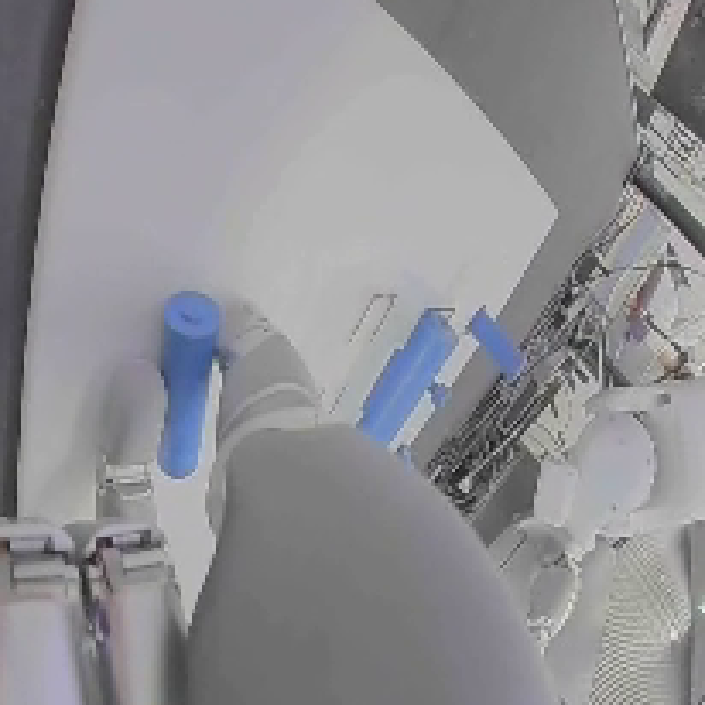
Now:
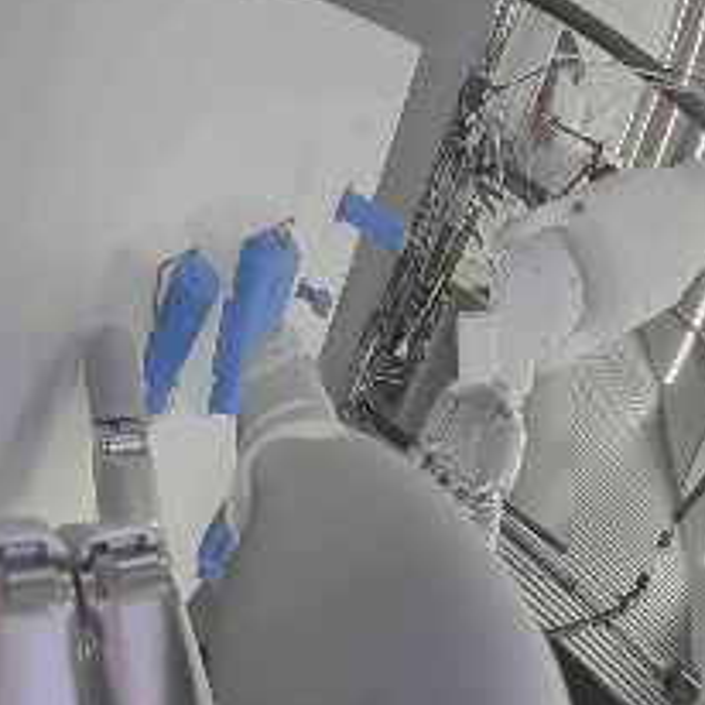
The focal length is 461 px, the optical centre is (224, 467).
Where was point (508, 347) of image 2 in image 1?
[580, 501]
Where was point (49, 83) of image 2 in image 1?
[357, 120]
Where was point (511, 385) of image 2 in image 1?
[575, 538]
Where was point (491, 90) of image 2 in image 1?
[599, 271]
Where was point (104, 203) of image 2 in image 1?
[349, 227]
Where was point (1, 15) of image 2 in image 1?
[353, 56]
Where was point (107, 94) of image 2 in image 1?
[380, 149]
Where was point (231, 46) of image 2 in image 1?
[450, 154]
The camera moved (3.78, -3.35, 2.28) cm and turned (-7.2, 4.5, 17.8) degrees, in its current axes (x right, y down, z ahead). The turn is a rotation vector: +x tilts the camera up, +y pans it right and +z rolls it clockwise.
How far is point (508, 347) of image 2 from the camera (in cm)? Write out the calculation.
In image 1: (580, 501)
Lens distortion: too large to triangulate
Depth ≈ 34.9 cm
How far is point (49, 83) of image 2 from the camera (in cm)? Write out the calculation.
In image 1: (357, 120)
Lens distortion: too large to triangulate
Depth ≈ 8.1 cm
